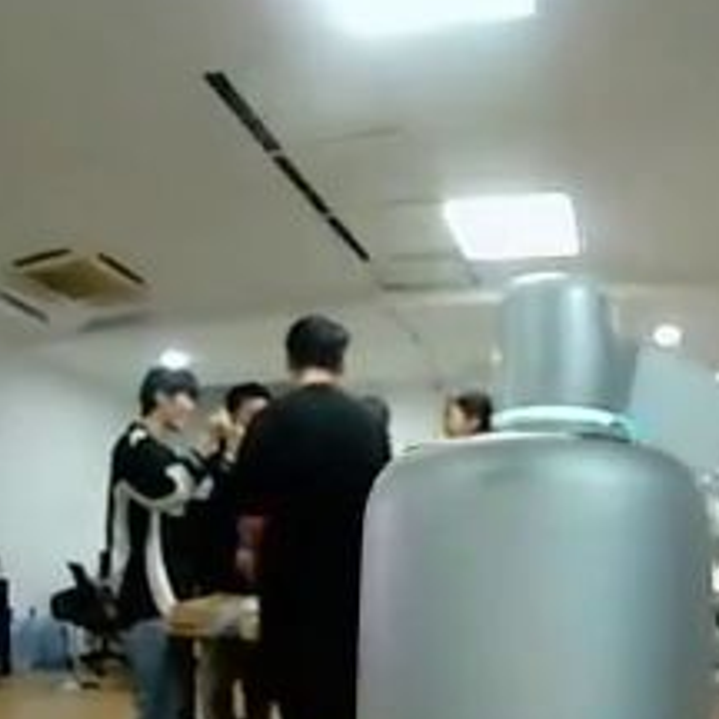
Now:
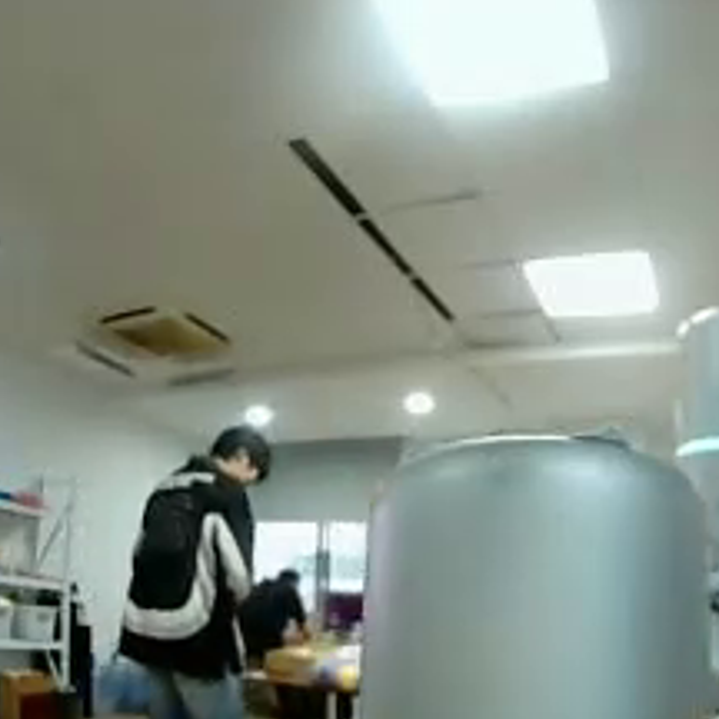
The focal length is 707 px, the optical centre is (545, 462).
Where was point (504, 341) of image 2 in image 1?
[421, 283]
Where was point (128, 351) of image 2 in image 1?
[41, 295]
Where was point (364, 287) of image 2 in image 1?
[280, 227]
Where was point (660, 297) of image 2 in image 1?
[581, 242]
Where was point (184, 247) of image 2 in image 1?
[98, 186]
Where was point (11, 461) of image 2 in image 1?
out of view
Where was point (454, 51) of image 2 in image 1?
out of view
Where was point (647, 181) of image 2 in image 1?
[573, 122]
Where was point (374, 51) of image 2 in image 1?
out of view
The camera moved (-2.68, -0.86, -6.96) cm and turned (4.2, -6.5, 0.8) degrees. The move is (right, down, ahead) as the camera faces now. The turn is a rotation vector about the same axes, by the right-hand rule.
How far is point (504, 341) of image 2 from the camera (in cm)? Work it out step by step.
In image 1: (421, 283)
Lens distortion: small
Without the rotation = (421, 283) rotated by (-4.2, 6.5, -0.8) degrees = (502, 340)
Disparity in x = 502 − 504 = -2 px, too small to triangulate
Estimated depth ≈ 423.0 cm
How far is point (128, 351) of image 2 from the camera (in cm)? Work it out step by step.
In image 1: (41, 295)
Lens distortion: too large to triangulate
Estimated depth ≈ 413.0 cm
